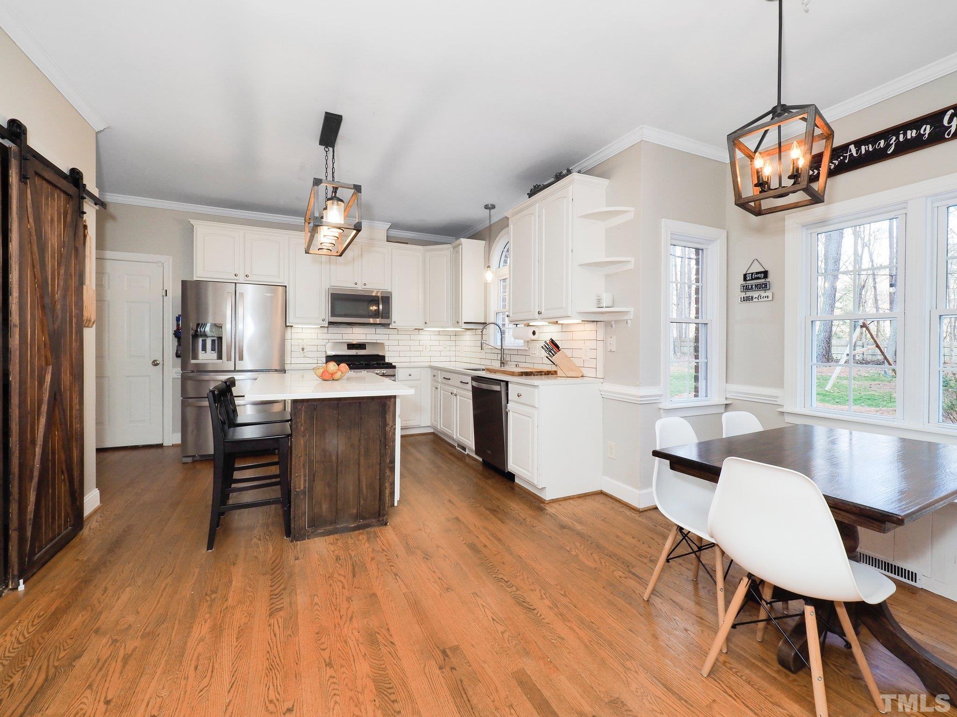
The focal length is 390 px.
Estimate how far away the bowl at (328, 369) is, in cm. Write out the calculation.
Edges: (312, 370), (349, 369)
Physical size ≈ 29.6 cm
Size in pixels = sqrt((349 - 312)^2 + (370 - 369)^2) = 37 px
Depth = focal length * physical size / size in pixels = 390 * 29.6 / 37 = 312.0 cm
